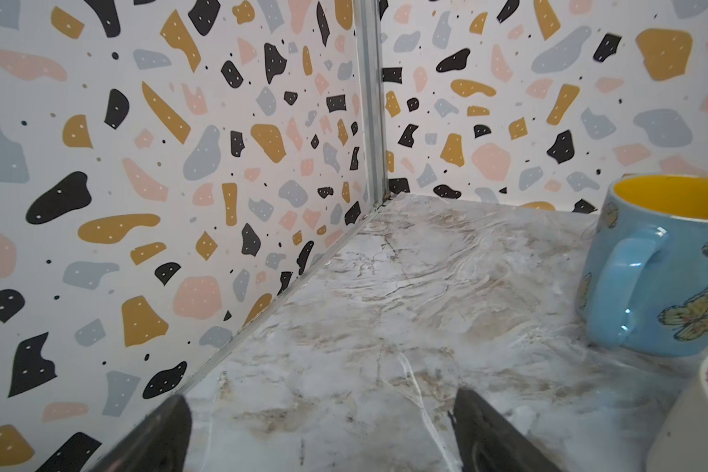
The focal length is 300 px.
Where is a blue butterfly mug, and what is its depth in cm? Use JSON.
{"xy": [677, 246], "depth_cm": 20.0}
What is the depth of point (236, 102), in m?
0.364
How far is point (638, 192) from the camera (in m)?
0.253
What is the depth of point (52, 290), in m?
0.253
